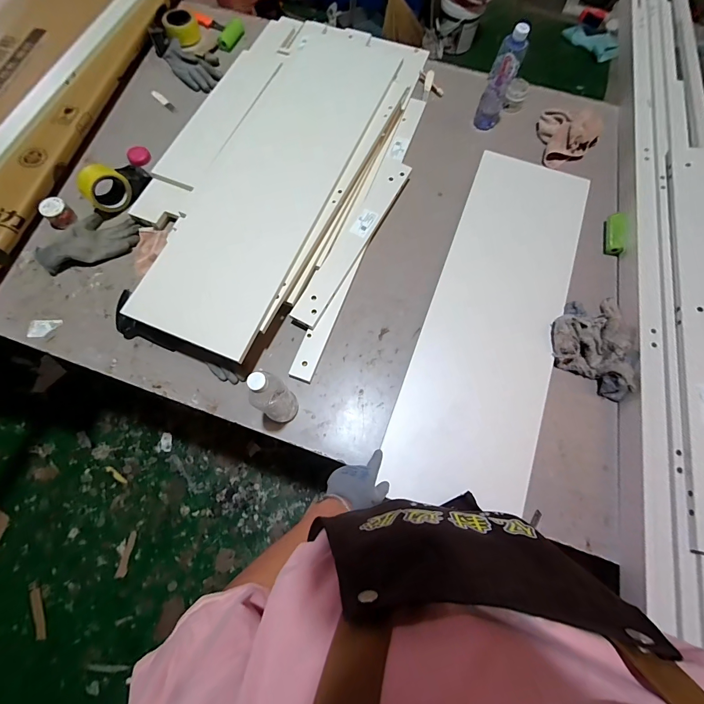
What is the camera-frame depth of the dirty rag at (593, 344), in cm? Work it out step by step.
Edges: (608, 298), (609, 400)
Physical span parallel to the image plane ~ 21.7 cm
Span in pixels = sqrt((609 - 608)**2 + (400 - 298)**2) = 102 px
Focal length ~ 340 px
Depth = focal length * physical span / span in pixels = 340 * 21.7 / 102 = 72.3 cm
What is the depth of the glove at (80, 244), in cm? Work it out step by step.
Edges: (35, 258), (138, 224)
Physical span parallel to the image plane ~ 26.0 cm
Span in pixels = sqrt((138 - 35)**2 + (258 - 224)**2) = 108 px
Depth = focal length * physical span / span in pixels = 340 * 26.0 / 108 = 81.9 cm
